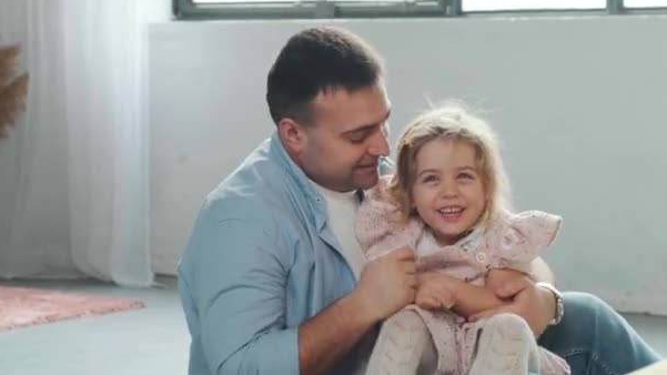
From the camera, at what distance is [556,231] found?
1990mm

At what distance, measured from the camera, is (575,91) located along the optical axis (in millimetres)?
3956

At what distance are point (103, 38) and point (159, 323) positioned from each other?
122 centimetres

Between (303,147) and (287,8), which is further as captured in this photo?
(287,8)

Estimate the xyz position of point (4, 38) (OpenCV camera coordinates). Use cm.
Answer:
(-121, -55, 481)

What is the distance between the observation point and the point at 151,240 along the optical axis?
4.77m

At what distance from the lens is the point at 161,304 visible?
422 cm

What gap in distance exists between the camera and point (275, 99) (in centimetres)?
197

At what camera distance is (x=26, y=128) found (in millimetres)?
4793

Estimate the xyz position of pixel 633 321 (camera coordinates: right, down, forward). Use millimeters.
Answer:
(885, 395, 3852)

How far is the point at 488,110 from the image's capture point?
160 inches

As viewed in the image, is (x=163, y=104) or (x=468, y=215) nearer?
(x=468, y=215)

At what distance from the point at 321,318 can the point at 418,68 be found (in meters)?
2.47

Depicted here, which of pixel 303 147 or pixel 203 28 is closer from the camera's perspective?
pixel 303 147

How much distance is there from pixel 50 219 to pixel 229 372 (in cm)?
319

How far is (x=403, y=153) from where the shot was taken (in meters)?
2.04

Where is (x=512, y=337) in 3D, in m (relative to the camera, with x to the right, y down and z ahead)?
(0.24, 0.20, 1.74)

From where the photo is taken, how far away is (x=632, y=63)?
152 inches

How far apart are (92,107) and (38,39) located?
33 cm

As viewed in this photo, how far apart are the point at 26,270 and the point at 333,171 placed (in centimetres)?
307

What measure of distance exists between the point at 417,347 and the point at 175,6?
126 inches
